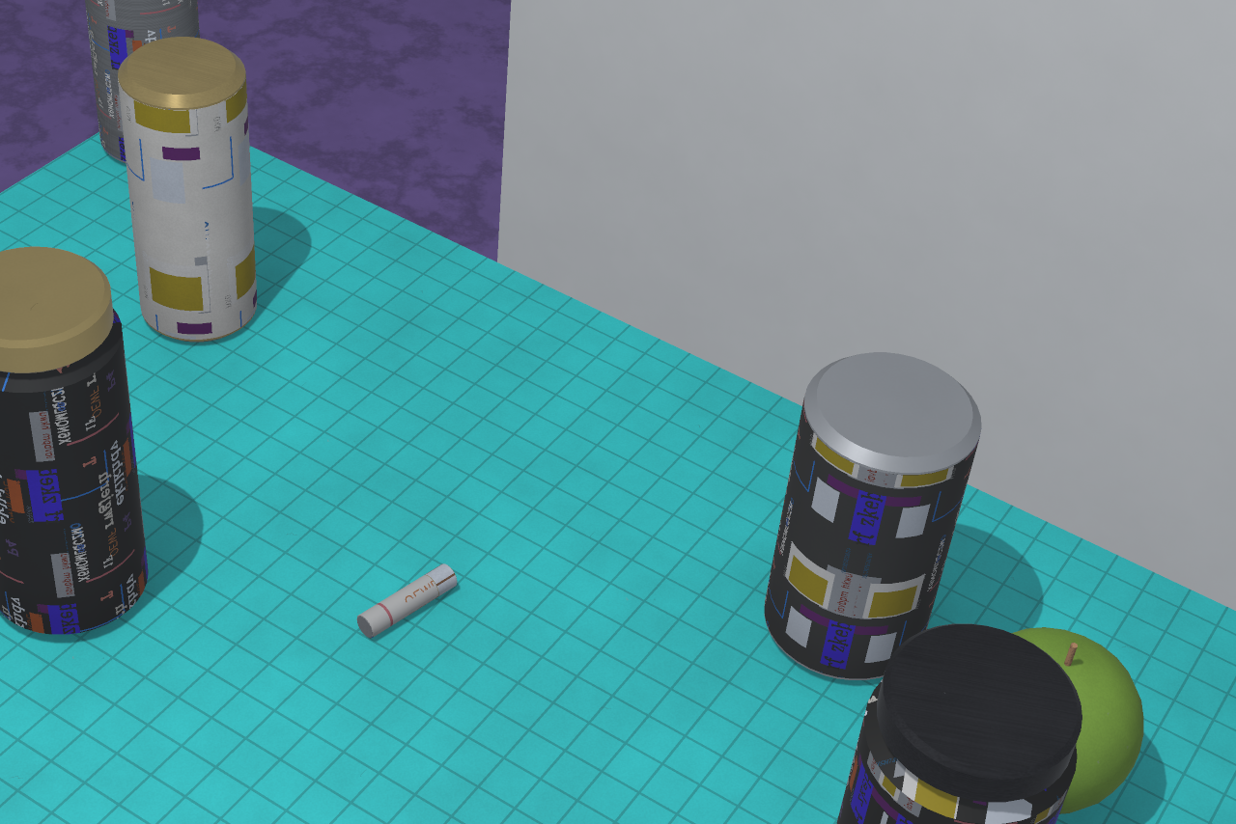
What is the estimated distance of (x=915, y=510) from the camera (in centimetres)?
73.1

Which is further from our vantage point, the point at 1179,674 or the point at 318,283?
the point at 318,283

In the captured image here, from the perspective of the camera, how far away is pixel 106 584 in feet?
2.515

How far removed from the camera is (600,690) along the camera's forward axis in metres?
0.783

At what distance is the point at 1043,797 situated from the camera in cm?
59.8

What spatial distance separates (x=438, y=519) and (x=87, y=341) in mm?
199

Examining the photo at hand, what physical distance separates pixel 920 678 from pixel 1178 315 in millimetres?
668

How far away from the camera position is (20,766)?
0.734m

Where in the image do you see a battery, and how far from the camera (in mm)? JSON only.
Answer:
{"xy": [407, 600], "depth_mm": 797}

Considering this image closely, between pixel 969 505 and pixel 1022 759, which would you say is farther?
pixel 969 505

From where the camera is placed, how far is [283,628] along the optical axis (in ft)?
2.603

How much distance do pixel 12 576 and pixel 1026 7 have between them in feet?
2.226

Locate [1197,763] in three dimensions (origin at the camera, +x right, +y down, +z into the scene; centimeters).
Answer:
(22.6, 13.7, 78.1)

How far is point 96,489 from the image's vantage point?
73.3 centimetres

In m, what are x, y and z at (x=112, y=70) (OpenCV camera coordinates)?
(-0.246, -0.166, 0.973)

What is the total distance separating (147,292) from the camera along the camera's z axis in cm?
90.3

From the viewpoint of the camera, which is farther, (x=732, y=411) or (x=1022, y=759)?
(x=732, y=411)

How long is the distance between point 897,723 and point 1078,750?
0.487ft
